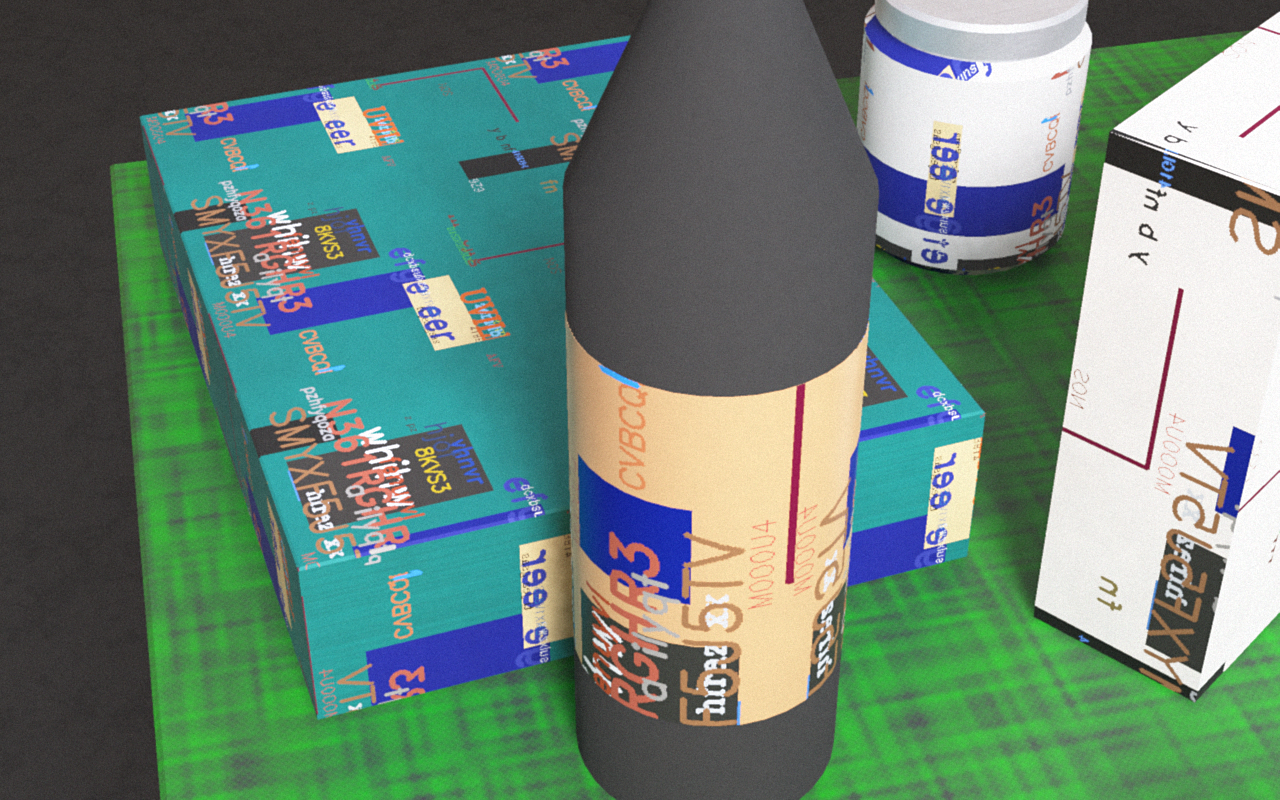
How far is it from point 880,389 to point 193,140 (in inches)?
11.32

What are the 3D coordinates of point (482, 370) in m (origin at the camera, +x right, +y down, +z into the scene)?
(-0.050, -0.009, 0.647)

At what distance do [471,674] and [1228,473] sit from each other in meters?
0.23

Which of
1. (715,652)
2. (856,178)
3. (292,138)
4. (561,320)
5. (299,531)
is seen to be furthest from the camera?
(292,138)

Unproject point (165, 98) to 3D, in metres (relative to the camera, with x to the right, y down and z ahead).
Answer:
(-0.613, -0.390, 2.649)

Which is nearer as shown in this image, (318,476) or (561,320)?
(318,476)

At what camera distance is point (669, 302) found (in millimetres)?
471

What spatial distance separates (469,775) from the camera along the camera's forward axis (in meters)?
0.59

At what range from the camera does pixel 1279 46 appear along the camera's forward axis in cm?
57.7

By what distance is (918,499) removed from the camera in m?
0.64

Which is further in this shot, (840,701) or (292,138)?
(292,138)

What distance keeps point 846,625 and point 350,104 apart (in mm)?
293

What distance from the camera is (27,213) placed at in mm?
2421

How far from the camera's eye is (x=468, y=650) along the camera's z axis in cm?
61.1

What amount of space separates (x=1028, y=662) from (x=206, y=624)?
25.5 cm

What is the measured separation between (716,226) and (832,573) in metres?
0.12

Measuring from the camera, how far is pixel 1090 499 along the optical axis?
0.60 metres

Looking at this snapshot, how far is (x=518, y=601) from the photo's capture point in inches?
23.90

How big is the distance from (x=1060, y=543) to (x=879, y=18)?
0.24 metres

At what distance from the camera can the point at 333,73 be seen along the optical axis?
8.875ft

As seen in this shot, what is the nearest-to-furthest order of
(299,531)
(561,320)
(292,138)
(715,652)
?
(715,652), (299,531), (561,320), (292,138)

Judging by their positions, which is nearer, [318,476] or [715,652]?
[715,652]

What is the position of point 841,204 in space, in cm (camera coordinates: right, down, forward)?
(4.6, -4.5, 47.1)
